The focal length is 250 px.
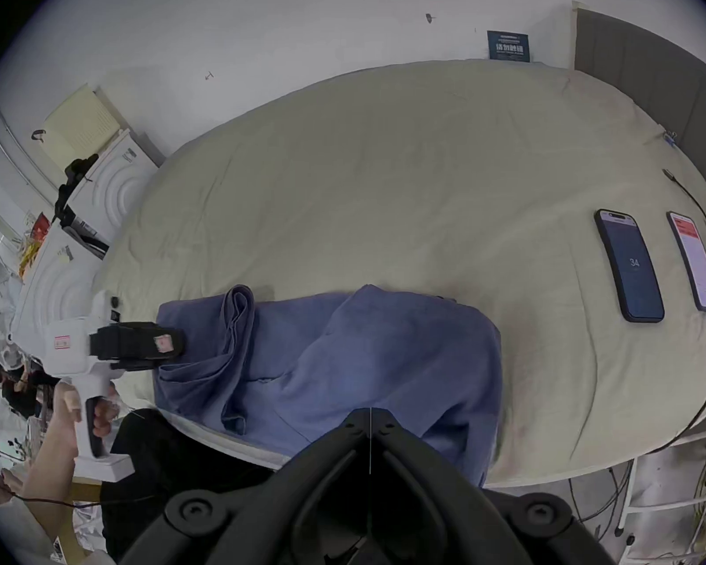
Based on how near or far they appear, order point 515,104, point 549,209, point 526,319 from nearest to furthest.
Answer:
point 526,319, point 549,209, point 515,104

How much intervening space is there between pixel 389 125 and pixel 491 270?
0.346 m

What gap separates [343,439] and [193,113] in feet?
5.172

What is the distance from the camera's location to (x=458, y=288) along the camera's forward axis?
22.8 cm

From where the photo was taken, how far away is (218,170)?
56.7 centimetres

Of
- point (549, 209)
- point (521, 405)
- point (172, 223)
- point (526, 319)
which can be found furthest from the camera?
point (172, 223)

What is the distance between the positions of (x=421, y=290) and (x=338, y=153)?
30.3 centimetres

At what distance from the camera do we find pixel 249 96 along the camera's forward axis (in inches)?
36.37

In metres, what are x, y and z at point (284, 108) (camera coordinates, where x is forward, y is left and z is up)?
(0.696, 0.239, 0.583)

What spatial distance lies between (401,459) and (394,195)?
30.2 centimetres

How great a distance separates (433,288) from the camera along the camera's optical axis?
0.236 m

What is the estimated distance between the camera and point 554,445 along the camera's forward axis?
0.133 m

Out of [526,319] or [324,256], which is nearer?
[526,319]

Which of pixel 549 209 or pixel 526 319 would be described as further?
pixel 549 209

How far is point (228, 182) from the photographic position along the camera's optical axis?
1.628 ft

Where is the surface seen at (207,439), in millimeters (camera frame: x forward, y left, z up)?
(269, 211, -214)

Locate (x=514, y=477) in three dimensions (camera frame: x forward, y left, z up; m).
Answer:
(0.136, -0.134, -0.164)

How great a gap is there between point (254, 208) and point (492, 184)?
1.208 feet

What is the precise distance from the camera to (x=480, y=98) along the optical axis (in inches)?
15.39

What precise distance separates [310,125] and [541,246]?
53.9cm

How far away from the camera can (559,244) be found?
0.689ft

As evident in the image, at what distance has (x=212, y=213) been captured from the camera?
450mm
